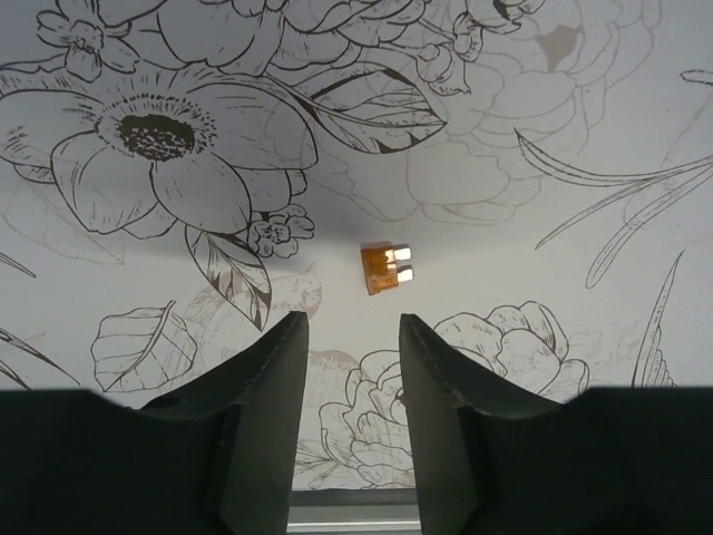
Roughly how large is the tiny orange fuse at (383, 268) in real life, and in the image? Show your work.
Physical size ≈ 1.8 cm
Edges: (364, 272), (409, 265)
Size in pixels = √((409 − 364)² + (272 − 265)²) = 46 px
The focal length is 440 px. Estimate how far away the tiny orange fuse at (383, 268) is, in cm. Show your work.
Depth = focal length × physical size ÷ size in pixels = 440 × 1.8 ÷ 46 = 17.2 cm
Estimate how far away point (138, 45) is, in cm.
12.6
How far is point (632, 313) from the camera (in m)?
0.193
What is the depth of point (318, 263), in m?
0.167
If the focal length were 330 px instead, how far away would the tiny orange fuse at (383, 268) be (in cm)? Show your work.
Depth = focal length × physical size ÷ size in pixels = 330 × 1.8 ÷ 46 = 12.9 cm
